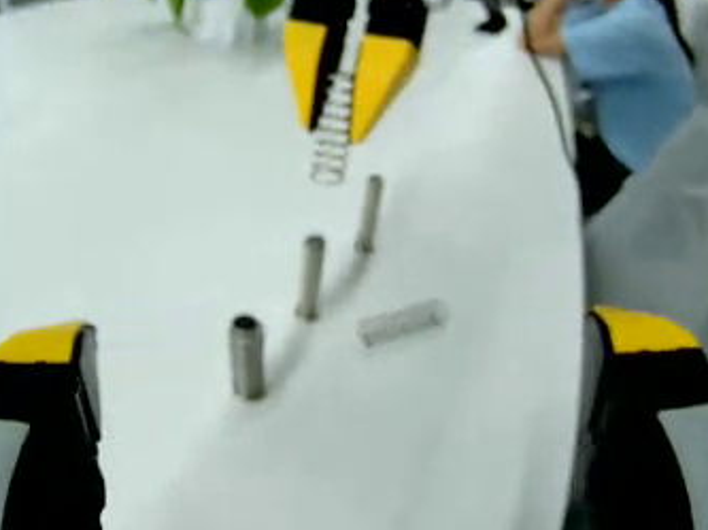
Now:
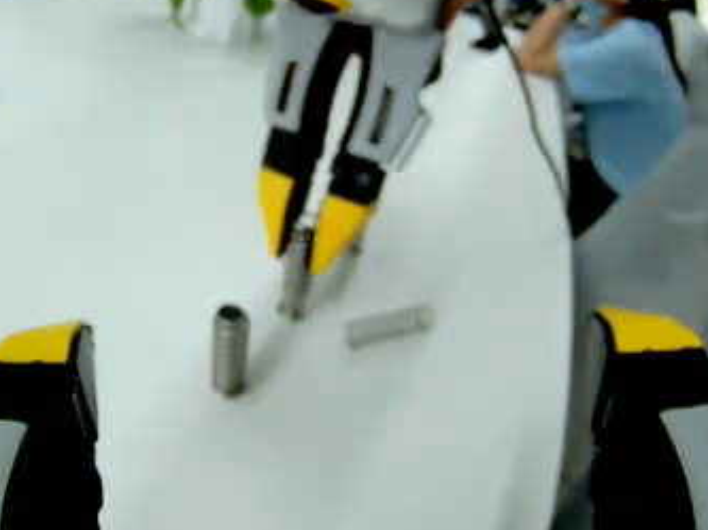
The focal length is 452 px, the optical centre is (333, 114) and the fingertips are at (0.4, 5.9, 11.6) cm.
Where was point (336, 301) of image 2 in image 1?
[351, 301]
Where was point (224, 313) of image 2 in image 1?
[239, 324]
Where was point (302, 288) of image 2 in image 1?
[317, 290]
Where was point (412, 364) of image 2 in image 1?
[428, 361]
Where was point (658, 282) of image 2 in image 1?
[669, 262]
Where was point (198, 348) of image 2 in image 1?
[215, 357]
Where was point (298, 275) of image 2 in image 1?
[312, 280]
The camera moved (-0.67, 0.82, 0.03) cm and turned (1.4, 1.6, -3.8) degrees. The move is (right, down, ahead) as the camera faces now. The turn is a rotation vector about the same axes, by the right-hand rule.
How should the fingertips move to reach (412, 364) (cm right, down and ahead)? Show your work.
Same point in image 1: (428, 361)
Lens distortion: too large to triangulate
Depth ≈ 22.2 cm
Right of the camera ≈ 4.4 cm
Down from the camera ≈ 13.9 cm
From the fingertips = (right, down, depth) − fingertips = (4.4, 13.9, 22.2) − (0.4, 5.9, 11.6) = (4.0, 8.0, 10.6) cm
Between the fingers? no
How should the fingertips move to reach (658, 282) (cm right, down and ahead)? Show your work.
Same point in image 1: (669, 262)
Lens distortion: too large to triangulate
Depth ≈ 24.4 cm
Right of the camera ≈ 23.0 cm
Down from the camera ≈ 11.9 cm
From the fingertips = (right, down, depth) − fingertips = (23.0, 11.9, 24.4) − (0.4, 5.9, 11.6) = (22.6, 6.0, 12.8) cm
Between the fingers? no
